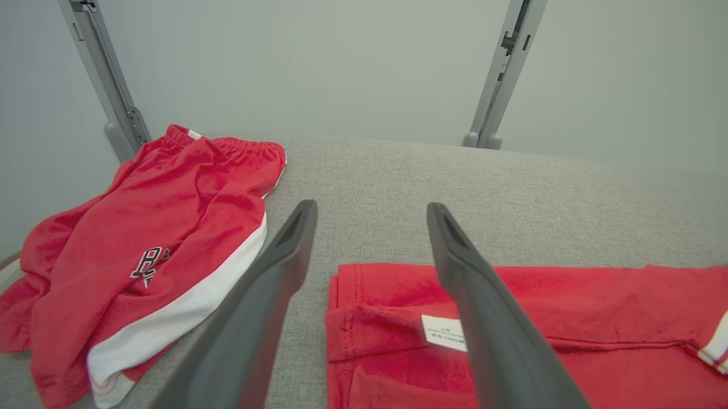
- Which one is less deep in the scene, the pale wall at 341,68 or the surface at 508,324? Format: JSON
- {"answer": "surface at 508,324"}
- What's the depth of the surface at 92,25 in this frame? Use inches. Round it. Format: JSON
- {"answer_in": 25}
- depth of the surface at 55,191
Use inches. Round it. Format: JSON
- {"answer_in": 21}
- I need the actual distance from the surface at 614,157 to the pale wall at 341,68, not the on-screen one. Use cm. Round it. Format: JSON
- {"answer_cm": 85}
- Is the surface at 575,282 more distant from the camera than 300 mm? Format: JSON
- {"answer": false}
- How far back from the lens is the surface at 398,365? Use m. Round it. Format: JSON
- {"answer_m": 0.18}
